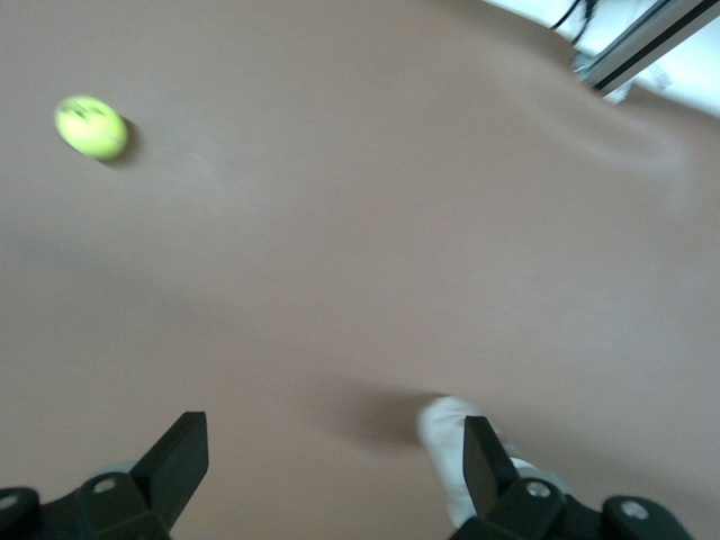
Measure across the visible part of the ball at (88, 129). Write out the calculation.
Physical size ≈ 6.5 cm
Edges: (75, 147), (107, 105)
Size in the image = √((107 − 75)² + (147 − 105)²) = 53 px
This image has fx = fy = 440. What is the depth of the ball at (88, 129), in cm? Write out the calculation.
Depth = focal length × physical size / size in the image = 440 × 6.5 / 53 = 54.0 cm
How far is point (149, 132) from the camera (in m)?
0.579
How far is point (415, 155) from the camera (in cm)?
58.3
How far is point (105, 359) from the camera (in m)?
0.582
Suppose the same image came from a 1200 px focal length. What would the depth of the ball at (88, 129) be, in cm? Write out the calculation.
Depth = focal length × physical size / size in the image = 1200 × 6.5 / 53 = 147.2 cm
